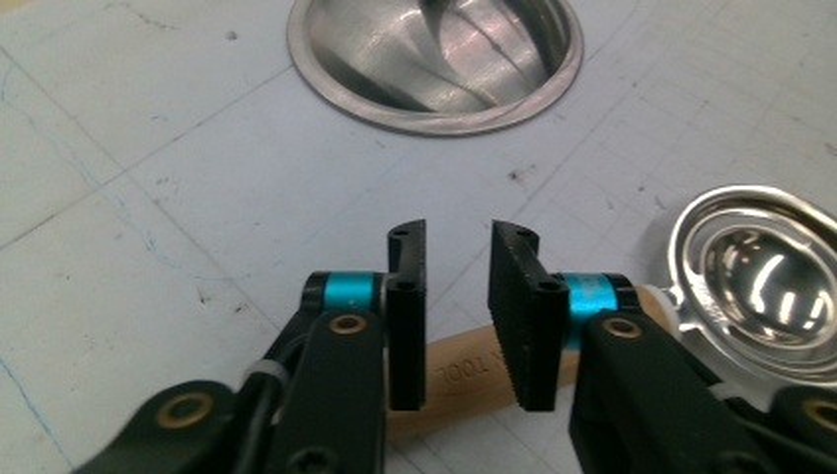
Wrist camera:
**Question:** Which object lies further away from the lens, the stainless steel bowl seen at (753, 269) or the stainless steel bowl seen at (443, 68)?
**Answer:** That's the stainless steel bowl seen at (443, 68).

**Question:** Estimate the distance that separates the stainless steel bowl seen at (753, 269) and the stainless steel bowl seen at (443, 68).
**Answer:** Best guess: 15.0 cm.

